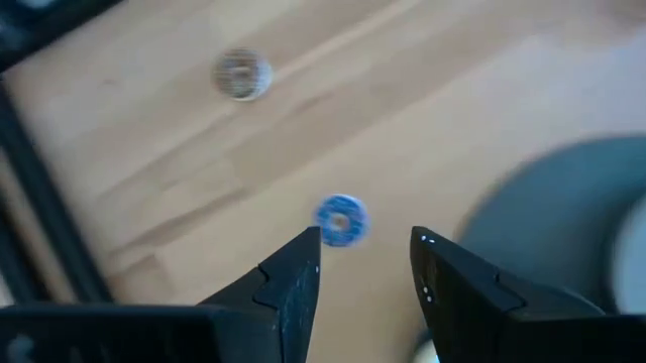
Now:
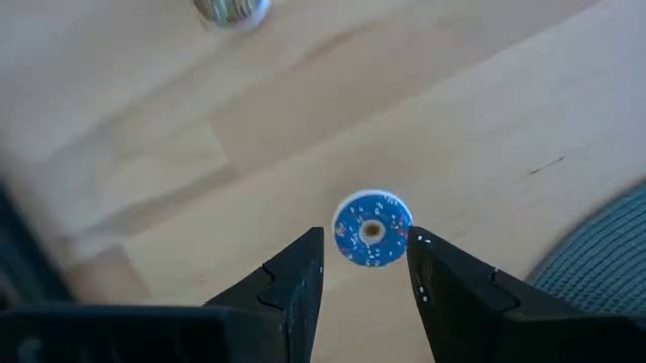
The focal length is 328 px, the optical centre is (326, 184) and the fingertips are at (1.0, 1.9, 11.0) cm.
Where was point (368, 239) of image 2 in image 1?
[340, 224]
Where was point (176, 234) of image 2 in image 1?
[197, 241]
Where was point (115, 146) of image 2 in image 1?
[156, 180]
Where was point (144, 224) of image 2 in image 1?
[174, 235]
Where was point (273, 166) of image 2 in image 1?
[269, 185]
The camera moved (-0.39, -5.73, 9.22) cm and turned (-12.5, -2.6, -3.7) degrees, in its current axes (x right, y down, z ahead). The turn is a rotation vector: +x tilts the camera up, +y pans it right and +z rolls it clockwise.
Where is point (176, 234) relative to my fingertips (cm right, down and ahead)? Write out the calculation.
In image 1: (197, 241)
Lens distortion: small
Without the rotation = (197, 241) rotated by (12.5, 2.6, 3.7) degrees = (214, 161)
Disparity in y = 161 - 234 = -73 px
Pixels from centre = 161 - 184 = -23 px
Depth = (focal length · move down - pixels from centre · move ahead) / disparity = (328 · (-5.73) - (-23) · 9.22) / (-73) = (-1879.44 - (-212.06)) / (-73) = -1667.38 / (-73) = 22.8 cm
Right of the camera = (x - centre x) · depth / focal length = (176 - 326) · 22.8 / 328 = -10.4 cm
Down from the camera = (y - centre y) · depth / focal length = (234 - 184) · 22.8 / 328 = 3.5 cm
Offset = (right, down, depth) - fingertips = (-10.4, 3.5, 22.8) - (1.0, 1.9, 11.0) = (-11.4, 1.6, 11.8) cm
Between the fingers? no
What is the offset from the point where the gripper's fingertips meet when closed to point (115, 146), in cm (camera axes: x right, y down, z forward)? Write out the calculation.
In image 1: (156, 180)
Lens distortion: small
Without the rotation = (156, 180) rotated by (12.5, 2.6, 3.7) degrees = (173, 97)
Disparity in x = 173 - 115 = 58 px
Pixels from centre = 173 - 326 = -153 px
Depth = (focal length · move right - pixels from centre · move ahead) / disparity = (328 · (-0.39) - (-153) · 9.22) / 58 = (-127.92 - (-1410.66)) / 58 = 1282.74 / 58 = 22.1 cm
Right of the camera ≈ -14.4 cm
Down from the camera ≈ -2.6 cm
Offset = (right, down, depth) - fingertips = (-14.4, -2.6, 22.1) - (1.0, 1.9, 11.0) = (-15.4, -4.5, 11.1) cm
Between the fingers? no
